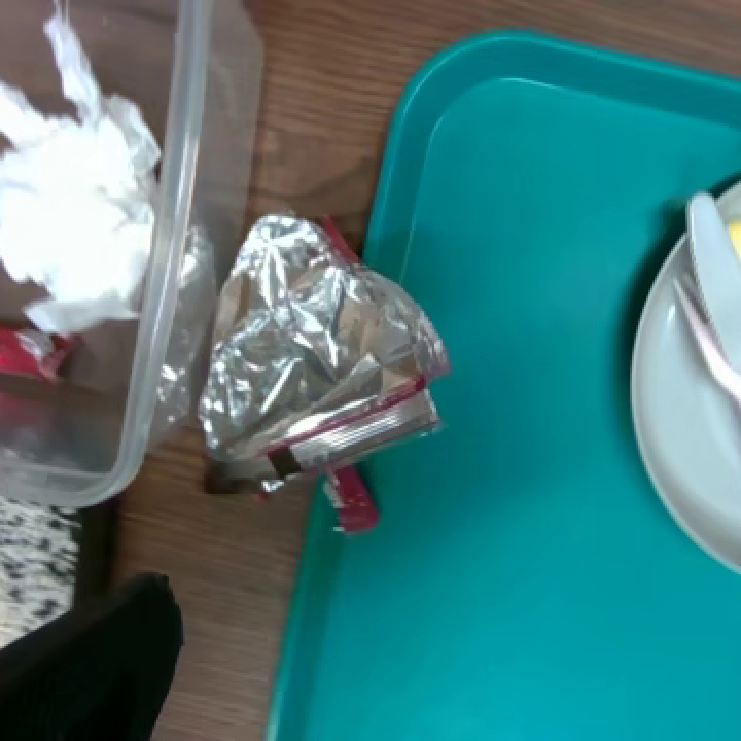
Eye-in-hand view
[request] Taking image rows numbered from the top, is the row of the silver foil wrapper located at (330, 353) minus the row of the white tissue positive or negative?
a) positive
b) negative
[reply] a)
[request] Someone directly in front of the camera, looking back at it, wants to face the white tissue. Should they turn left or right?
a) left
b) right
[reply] b)
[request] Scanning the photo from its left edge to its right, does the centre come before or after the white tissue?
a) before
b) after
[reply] b)
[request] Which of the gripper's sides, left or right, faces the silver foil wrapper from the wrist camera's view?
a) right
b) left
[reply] b)
